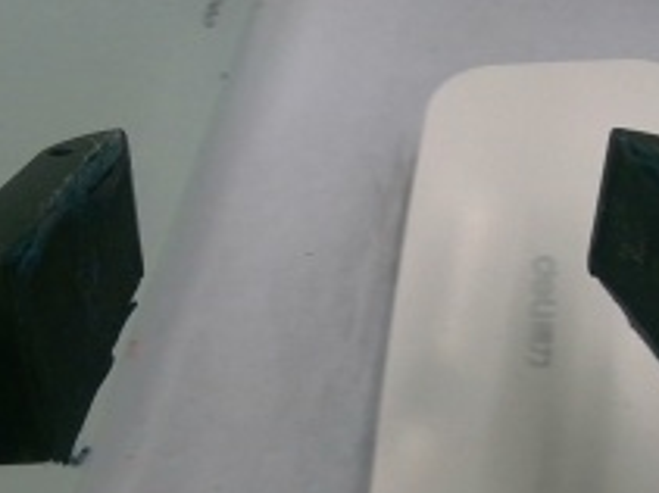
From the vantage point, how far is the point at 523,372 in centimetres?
13.7

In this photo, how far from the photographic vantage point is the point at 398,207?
18.7 cm

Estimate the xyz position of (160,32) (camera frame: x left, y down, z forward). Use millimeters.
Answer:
(51, -65, 202)

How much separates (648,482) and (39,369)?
106mm

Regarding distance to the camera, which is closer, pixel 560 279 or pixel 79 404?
pixel 79 404

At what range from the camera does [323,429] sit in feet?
0.561

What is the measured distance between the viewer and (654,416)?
12.7 cm

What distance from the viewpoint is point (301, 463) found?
169mm

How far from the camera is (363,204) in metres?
0.191

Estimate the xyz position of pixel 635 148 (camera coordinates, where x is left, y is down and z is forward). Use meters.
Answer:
(-0.044, -0.014, 0.097)

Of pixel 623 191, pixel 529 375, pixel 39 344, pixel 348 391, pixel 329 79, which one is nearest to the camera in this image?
pixel 39 344

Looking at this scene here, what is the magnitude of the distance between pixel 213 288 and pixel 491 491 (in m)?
0.097

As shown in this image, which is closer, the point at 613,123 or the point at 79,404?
the point at 79,404

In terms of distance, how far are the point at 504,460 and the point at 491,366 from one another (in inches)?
0.72

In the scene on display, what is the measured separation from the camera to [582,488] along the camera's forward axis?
12.7cm

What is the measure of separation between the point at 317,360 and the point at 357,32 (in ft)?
0.346

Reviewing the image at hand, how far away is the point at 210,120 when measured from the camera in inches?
8.54

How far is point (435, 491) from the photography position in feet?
0.441

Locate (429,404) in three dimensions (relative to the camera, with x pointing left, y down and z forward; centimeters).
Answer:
(-2.1, 3.2, 14.1)

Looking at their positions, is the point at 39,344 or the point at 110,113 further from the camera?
the point at 110,113

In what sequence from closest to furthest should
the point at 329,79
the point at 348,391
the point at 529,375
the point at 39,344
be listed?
the point at 39,344 → the point at 529,375 → the point at 348,391 → the point at 329,79

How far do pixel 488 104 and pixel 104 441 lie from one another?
5.34 inches
